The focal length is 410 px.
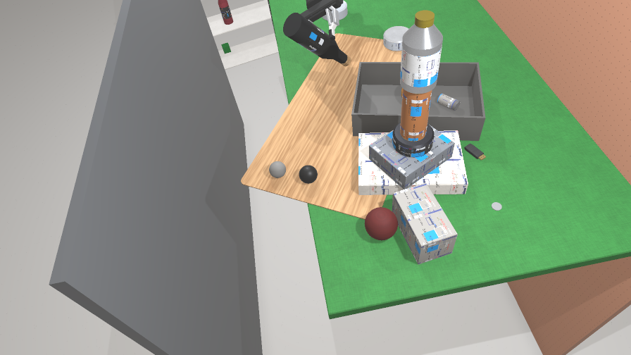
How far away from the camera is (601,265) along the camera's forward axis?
107.2 centimetres

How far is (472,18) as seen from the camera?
128.7 centimetres

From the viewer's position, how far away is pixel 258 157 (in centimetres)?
102.5

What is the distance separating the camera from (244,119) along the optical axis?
2457 millimetres

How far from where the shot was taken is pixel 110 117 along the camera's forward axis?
719mm

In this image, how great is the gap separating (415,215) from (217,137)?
1.011 meters

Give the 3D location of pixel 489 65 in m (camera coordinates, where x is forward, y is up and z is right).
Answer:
(1.142, 0.312, 0.484)

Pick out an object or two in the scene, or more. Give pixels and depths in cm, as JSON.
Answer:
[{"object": "can", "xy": [415, 115], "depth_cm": 78.1}, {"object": "ball", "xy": [381, 223], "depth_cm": 80.0}, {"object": "battery", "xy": [448, 101], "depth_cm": 103.2}]

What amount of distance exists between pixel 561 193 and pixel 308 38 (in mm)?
667

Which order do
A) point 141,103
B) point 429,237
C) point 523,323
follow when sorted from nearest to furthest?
point 429,237 → point 141,103 → point 523,323

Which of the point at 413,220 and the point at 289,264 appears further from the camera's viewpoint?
the point at 289,264

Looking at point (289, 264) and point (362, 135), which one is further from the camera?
point (289, 264)

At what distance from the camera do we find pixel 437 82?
109.9 centimetres

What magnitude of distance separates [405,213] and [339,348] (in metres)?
0.996

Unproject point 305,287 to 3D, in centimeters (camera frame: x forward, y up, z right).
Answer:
(175.8, -47.1, -4.4)

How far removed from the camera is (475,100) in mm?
1020

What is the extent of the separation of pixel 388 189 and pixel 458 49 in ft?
1.856

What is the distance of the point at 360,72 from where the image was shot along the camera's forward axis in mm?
1093
